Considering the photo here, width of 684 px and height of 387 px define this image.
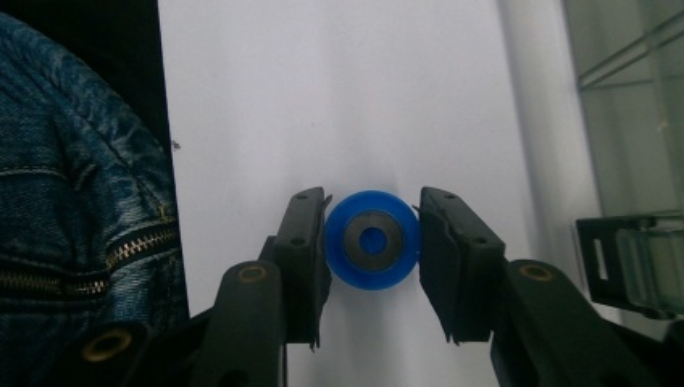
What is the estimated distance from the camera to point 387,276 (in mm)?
90

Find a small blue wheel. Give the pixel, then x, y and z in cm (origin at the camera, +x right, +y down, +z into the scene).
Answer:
(371, 220), at (0.8, 0.7, 8.9)

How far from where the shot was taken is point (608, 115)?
114mm

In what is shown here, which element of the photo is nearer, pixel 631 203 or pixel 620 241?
pixel 620 241

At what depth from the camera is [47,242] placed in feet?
0.456

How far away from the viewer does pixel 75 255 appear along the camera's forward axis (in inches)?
6.06

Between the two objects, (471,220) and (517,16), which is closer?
(471,220)

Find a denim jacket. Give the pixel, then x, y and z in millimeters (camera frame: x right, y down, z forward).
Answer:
(73, 200), at (-121, 3, 158)

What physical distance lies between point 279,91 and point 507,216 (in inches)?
3.49

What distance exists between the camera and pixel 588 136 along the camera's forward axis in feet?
0.392

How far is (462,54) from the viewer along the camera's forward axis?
0.400ft

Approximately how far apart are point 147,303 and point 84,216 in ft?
0.187

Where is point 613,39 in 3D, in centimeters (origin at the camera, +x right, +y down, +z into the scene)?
(9.5, -5.4, 12.1)

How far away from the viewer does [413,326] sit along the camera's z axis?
0.378 feet

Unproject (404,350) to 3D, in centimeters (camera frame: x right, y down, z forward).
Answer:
(2.1, 5.1, 11.4)

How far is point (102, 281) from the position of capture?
16.6 centimetres

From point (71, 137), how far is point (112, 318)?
0.089 metres

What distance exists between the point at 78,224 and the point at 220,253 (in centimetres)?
9.0
